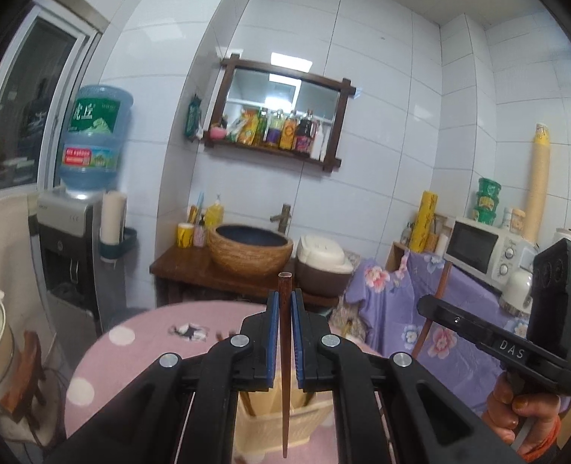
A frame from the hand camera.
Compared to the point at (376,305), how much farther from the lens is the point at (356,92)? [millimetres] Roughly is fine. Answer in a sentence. The depth of the point at (356,92) exceeds that of the point at (376,305) by 278 mm.
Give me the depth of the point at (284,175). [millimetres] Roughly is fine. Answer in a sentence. The point at (284,175) sits 1240 mm from the camera.
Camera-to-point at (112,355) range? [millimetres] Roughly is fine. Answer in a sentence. The distance from the camera to the point at (112,355) is 342 mm.
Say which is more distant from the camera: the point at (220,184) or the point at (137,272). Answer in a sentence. Depth comparison of the point at (220,184) and the point at (137,272): the farther is the point at (220,184).
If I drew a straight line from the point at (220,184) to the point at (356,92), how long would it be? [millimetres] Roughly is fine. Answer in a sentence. Measured point to point, the point at (220,184) and the point at (356,92) are 970 mm apart.
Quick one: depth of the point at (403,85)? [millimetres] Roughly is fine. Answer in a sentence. The distance from the camera to the point at (403,85) is 1158 mm.
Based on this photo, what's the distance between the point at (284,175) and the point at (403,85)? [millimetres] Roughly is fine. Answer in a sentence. The real-world distance between the point at (284,175) and the point at (403,85) is approximately 1032 mm.
